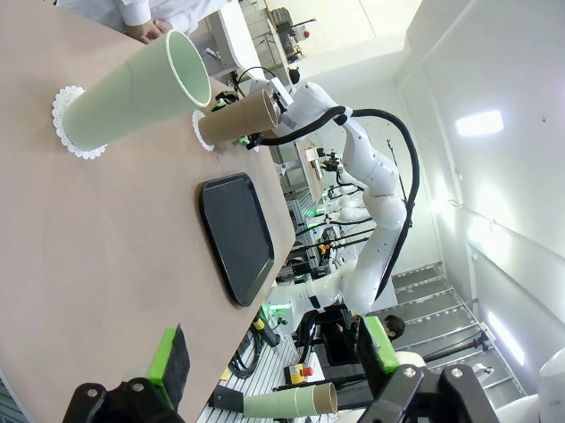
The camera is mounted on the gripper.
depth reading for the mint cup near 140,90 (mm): 265
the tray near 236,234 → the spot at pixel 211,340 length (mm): 304
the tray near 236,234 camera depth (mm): 751
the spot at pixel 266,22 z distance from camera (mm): 4229
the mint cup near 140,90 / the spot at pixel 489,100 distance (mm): 3262
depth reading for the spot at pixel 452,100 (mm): 3312
